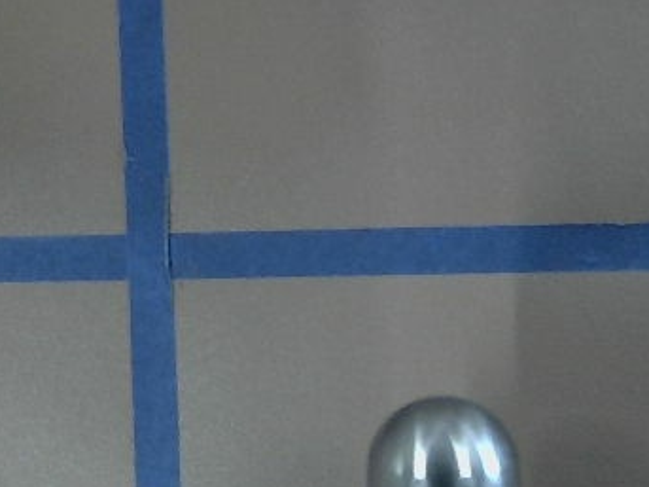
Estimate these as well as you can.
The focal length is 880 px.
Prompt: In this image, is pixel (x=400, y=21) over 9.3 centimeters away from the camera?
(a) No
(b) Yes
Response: b

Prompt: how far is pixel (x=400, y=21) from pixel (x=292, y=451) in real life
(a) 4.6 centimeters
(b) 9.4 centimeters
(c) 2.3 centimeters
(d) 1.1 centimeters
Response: b

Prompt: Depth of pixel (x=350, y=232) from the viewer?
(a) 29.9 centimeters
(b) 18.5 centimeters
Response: b

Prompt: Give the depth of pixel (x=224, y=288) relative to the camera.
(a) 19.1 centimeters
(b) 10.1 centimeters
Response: a

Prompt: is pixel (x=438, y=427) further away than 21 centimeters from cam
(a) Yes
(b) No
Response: b

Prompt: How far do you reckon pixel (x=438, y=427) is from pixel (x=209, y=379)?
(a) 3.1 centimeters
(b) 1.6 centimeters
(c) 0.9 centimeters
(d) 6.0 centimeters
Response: d

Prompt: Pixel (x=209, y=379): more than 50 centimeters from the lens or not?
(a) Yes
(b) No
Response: b

